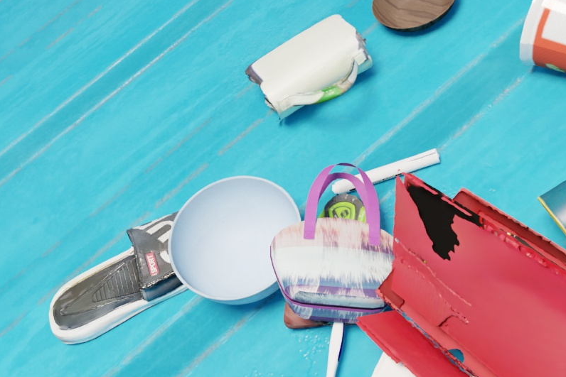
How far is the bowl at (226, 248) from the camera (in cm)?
73.8
